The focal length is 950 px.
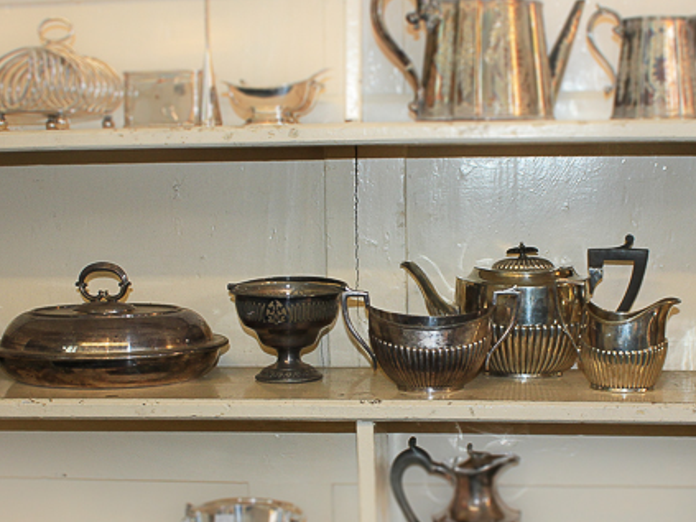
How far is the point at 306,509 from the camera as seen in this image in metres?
1.74

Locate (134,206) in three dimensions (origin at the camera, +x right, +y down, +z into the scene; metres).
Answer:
(-0.38, -0.10, 1.74)

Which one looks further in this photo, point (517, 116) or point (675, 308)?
point (675, 308)

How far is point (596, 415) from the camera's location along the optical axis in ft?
4.35

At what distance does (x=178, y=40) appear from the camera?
1.72m

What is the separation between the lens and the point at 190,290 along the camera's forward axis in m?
1.73

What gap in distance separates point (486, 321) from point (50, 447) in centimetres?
90

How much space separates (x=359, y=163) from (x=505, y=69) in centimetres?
38

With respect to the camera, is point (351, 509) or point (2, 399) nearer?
point (2, 399)

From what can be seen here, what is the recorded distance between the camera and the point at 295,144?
1.39m

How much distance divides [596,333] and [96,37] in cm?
102

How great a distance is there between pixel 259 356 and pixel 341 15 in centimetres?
62

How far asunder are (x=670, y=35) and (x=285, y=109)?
1.92 ft

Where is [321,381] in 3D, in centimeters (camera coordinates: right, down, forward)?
(-4, 20, 155)

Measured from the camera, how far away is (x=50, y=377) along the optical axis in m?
1.51

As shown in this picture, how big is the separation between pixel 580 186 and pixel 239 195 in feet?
1.96

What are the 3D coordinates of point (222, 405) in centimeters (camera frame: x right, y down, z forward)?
(-18, 21, 142)

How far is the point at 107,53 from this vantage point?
1.74 meters

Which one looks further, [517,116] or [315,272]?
[315,272]

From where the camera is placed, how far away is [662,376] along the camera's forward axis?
1.54 m

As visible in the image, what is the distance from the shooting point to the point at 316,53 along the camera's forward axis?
1674mm
